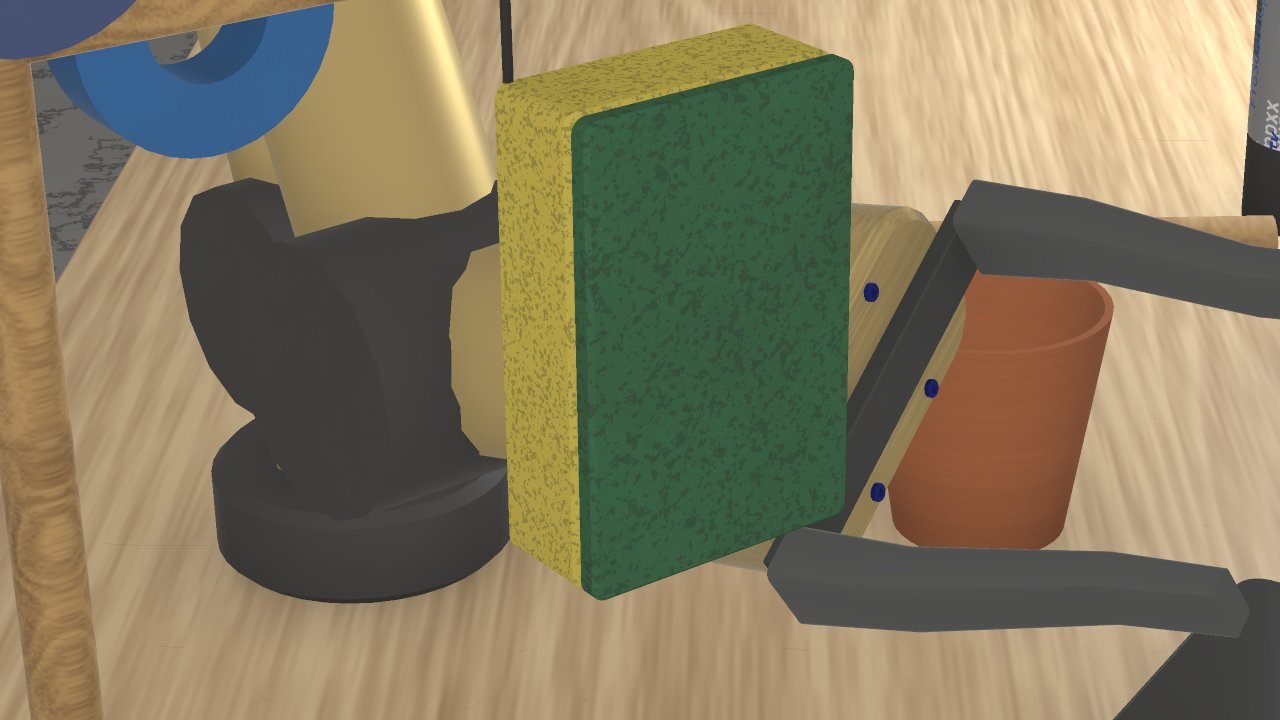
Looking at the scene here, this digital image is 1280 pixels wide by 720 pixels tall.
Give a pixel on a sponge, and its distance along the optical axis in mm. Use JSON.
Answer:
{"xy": [674, 302], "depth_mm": 572}

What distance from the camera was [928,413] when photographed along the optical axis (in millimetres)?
967

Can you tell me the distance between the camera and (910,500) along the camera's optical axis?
39.17 inches

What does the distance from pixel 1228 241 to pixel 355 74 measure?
0.263 meters

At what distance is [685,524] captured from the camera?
23.41 inches

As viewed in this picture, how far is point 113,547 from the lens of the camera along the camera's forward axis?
1.013m

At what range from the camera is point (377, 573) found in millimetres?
964

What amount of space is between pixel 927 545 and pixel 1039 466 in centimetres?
5.2

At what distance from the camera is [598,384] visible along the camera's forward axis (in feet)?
1.860

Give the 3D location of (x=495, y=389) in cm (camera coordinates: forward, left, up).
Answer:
(75.7, 3.9, -0.8)

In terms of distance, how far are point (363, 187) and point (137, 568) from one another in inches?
10.15

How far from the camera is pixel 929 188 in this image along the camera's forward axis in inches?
52.18

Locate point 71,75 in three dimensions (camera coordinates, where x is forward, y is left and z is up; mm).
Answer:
(650, 132, 66)

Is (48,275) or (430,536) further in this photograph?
(430,536)

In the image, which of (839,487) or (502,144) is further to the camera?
(839,487)

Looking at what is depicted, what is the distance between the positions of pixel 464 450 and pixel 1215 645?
28.4 cm

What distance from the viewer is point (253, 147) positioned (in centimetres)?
94.3

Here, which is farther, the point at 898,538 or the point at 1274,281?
the point at 898,538
